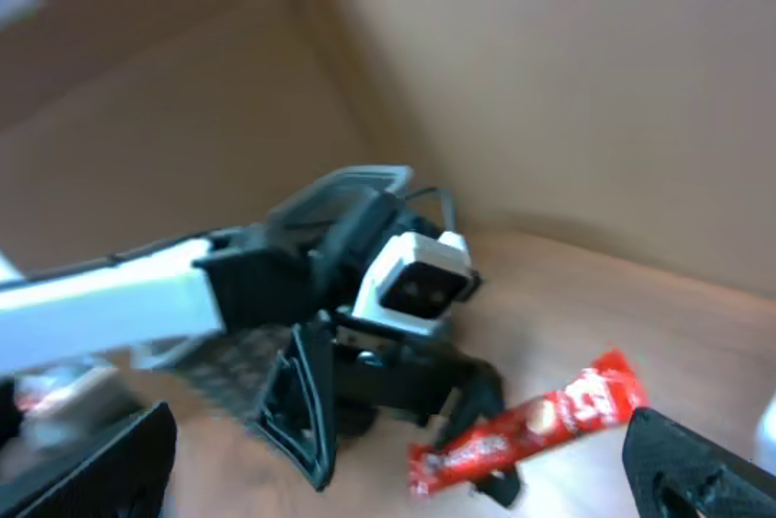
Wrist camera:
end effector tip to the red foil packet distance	13.4 centimetres
